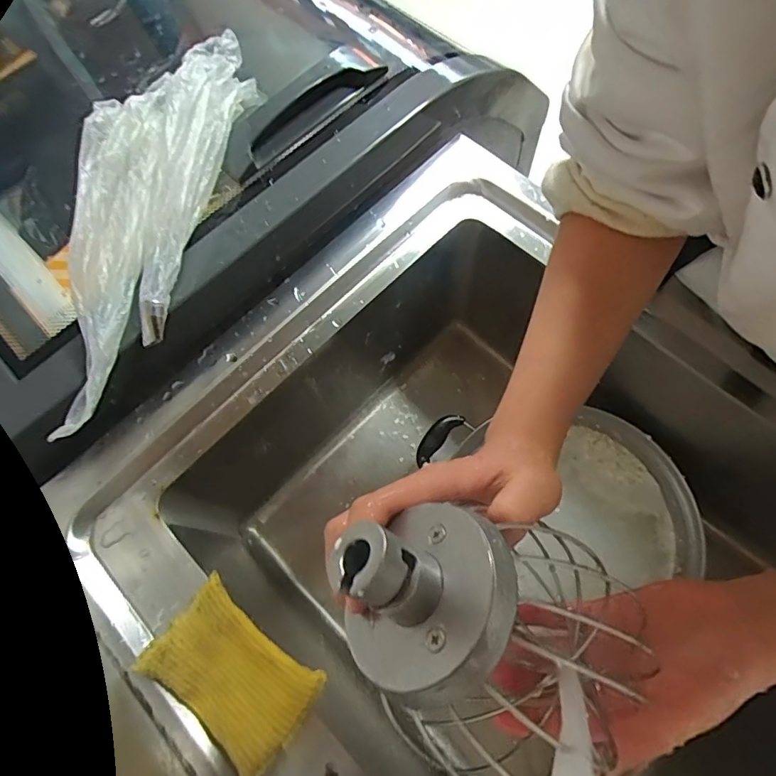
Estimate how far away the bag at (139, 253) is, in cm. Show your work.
Endpoints: (224, 31), (52, 441)
Physical size ≈ 37.9 cm
Size in the image = sqrt((224 - 52)^2 + (441 - 31)^2) = 445 px
Focal length ≈ 490 px
Depth = focal length * physical size / size in the image = 490 * 37.9 / 445 = 41.7 cm
